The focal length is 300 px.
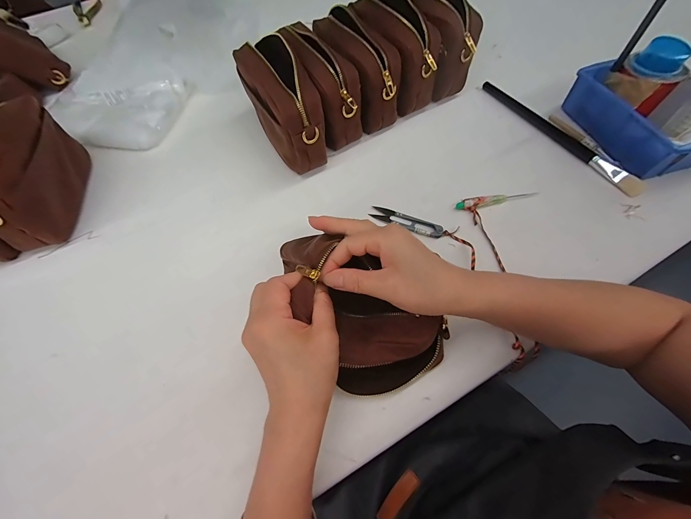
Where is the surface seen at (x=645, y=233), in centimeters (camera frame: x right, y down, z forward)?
(38.8, -3.3, 38.4)

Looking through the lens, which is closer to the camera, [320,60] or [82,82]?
[320,60]

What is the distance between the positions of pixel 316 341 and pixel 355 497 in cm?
30.5

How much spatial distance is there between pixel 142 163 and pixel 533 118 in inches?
25.59

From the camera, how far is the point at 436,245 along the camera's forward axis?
1.302 ft

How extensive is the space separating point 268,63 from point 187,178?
8.88 inches

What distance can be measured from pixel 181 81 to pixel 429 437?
0.763 m

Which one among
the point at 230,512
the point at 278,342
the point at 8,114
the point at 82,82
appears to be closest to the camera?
the point at 278,342

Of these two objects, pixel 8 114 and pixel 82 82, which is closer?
pixel 8 114

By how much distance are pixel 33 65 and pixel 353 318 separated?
31.27 inches

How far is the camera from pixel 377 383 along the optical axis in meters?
0.303

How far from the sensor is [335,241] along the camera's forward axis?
26.9 cm

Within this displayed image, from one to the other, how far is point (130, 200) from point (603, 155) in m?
0.729

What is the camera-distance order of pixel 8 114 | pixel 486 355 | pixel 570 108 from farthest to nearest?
pixel 570 108 → pixel 8 114 → pixel 486 355

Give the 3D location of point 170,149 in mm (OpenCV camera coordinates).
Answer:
(-297, -187, 503)

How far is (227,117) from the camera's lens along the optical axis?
51.5 centimetres

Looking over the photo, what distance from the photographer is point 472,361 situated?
0.322m

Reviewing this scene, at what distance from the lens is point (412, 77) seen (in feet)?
1.502

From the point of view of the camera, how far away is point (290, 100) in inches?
14.65

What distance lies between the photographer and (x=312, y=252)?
0.267 m

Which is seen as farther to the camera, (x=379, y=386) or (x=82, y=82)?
(x=82, y=82)

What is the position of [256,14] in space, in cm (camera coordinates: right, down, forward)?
(-21.3, -59.0, 71.4)

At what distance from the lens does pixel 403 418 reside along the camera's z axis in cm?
29.9
